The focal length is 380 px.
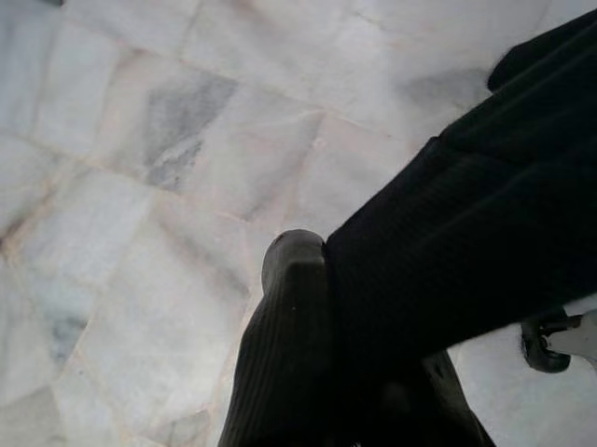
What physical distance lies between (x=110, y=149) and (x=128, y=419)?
52.0 cm

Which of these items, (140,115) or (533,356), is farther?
(140,115)

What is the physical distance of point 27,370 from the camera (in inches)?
28.94

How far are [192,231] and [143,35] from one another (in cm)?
41.6

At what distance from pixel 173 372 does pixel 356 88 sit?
61.7 cm

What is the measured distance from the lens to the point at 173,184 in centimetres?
71.0

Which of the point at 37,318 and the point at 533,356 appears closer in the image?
the point at 533,356

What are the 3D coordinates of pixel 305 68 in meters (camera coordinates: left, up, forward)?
(-0.002, 0.285, 0.687)

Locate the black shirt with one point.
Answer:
(465, 242)

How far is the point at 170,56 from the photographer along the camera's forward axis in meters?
0.734

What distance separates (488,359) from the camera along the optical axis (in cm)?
61.4

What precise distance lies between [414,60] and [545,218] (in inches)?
26.90

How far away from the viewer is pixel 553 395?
0.601 metres

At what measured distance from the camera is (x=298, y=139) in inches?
26.82

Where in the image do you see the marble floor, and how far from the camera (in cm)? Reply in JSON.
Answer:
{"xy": [140, 186], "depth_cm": 72.2}

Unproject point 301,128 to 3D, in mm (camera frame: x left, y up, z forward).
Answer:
(5, 174, 682)

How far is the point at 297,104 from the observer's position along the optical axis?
685 mm

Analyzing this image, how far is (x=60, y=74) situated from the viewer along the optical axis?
78.7 centimetres
